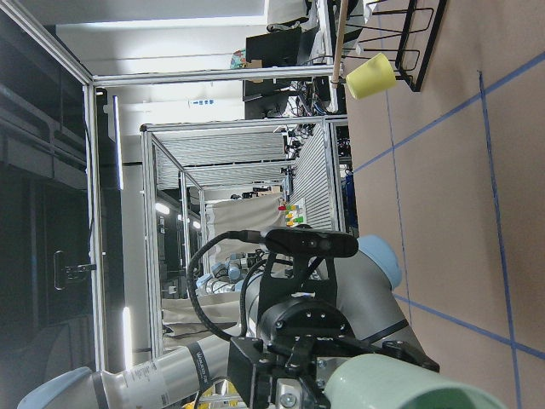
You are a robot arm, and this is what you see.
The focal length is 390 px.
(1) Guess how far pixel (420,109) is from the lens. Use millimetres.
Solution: 866 millimetres
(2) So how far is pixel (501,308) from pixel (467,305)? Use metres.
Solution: 0.104 metres
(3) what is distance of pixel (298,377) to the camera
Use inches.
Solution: 9.3 inches
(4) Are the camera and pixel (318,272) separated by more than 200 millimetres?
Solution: yep
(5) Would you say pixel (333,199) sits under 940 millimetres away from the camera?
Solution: nope
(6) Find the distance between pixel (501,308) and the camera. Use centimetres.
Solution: 63.7 centimetres
